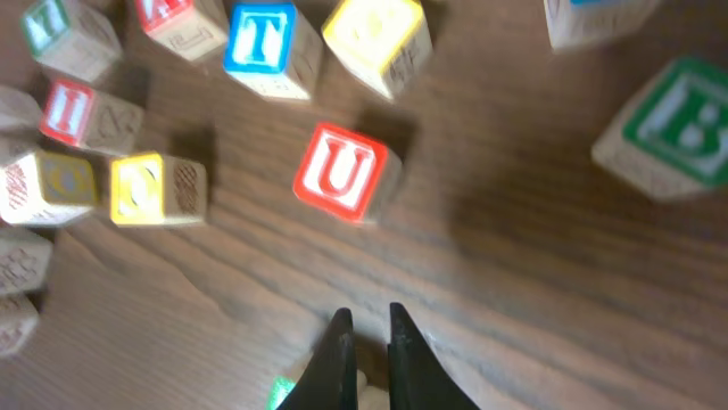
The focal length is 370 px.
> Which is farther out, the point at [298, 124] or the point at [46, 281]? Answer in a sentence.
The point at [46, 281] is the farther one.
> Report the point-to-point distance between the point at [698, 380] and the point at [687, 89]. No need to be exact. Tell me briefly.
Roughly 10 centimetres in a straight line.
> Tell me the distance between the point at [631, 120] and the point at [298, 124]. No need to be exact. Tell me briefly.
13 centimetres or so.
> The point at [631, 120] is how far from the camera? No need to be exact. Tell me briefly.
Approximately 11 centimetres.
> How much farther off is the point at [93, 310] than the point at [698, 380]? No need to be exact. Tell me briefly.
Just about 8 centimetres.
> Check whether the distance from the camera to the point at [133, 62] exceeds 10 centimetres. Answer yes or no.
Yes
> Report the depth value at the point at [687, 89]. No need to be exact. Answer in a sentence.
I'd estimate 11 centimetres.
> How much is the distance from the point at [46, 281] to the point at [133, 62]? No need to be exact. Tell me briefly.
Just about 14 centimetres.
